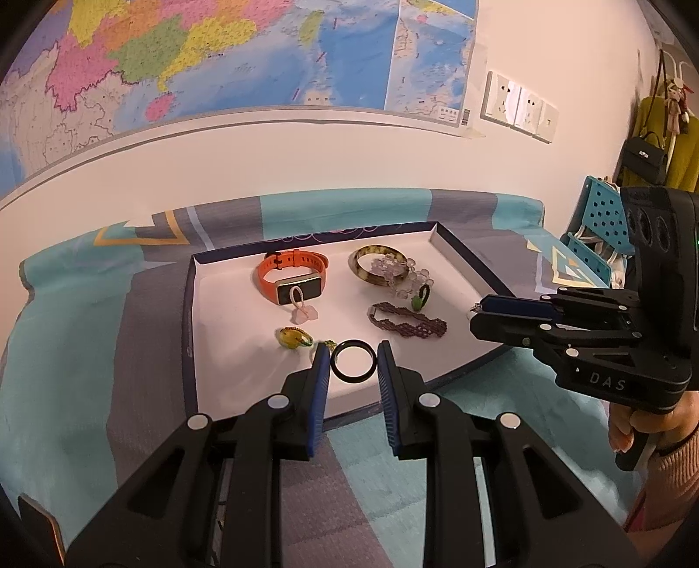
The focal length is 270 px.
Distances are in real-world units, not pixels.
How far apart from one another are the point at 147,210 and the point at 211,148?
0.374 feet

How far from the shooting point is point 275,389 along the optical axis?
177mm

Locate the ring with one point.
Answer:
[353, 359]

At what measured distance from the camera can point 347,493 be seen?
12.9cm

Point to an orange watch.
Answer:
(291, 279)

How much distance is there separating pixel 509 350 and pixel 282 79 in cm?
37.3

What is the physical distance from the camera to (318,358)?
4.17 inches

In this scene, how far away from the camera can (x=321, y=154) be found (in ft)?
1.022

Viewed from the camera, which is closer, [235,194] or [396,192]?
[235,194]

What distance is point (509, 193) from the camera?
0.474 m

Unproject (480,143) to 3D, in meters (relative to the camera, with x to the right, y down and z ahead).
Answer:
(0.220, -0.235, 0.377)

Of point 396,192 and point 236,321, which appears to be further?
point 396,192

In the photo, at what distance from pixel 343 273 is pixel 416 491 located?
8.43 inches

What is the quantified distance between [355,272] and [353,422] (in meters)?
0.156

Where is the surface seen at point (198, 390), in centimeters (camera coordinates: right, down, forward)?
(-11.3, 8.0, 16.4)

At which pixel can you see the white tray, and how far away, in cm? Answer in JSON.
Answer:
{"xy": [451, 253], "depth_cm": 31.8}

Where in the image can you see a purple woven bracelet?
[406, 325]

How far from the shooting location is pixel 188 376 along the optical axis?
0.480ft

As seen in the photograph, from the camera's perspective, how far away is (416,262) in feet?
1.019

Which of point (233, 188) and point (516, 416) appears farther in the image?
point (233, 188)

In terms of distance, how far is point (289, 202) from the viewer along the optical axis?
320 millimetres
